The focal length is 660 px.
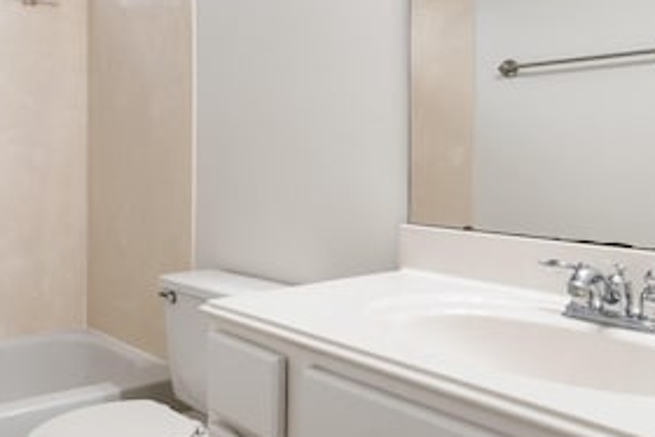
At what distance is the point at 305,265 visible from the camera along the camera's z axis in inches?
68.6

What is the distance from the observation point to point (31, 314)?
2.46 meters

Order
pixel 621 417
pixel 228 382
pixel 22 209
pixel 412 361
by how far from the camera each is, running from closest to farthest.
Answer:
1. pixel 621 417
2. pixel 412 361
3. pixel 228 382
4. pixel 22 209

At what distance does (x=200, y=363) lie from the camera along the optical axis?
1791 mm

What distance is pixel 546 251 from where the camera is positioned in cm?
129

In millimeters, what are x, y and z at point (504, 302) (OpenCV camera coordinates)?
(288, 136, 1233)

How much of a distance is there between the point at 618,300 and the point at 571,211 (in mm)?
190

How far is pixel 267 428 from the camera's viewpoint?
3.44 ft

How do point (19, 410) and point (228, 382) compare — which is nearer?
point (228, 382)

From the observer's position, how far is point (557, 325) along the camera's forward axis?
3.74 ft

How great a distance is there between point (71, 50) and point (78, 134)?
344 millimetres

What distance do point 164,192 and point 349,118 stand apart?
86 centimetres

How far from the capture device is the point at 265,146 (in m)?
1.81

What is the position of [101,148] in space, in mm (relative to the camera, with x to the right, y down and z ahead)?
(-894, -275, 2480)

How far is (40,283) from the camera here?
8.13 feet

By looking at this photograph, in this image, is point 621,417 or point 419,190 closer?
point 621,417

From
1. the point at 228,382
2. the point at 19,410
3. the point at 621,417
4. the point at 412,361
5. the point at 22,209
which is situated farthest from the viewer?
the point at 22,209

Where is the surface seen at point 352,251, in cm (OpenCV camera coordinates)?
(5, 7, 163)

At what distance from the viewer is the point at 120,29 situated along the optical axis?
2319 mm

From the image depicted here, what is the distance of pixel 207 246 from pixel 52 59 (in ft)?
3.52

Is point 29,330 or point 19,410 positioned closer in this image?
point 19,410

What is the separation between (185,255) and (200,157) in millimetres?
331

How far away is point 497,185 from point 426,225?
17cm
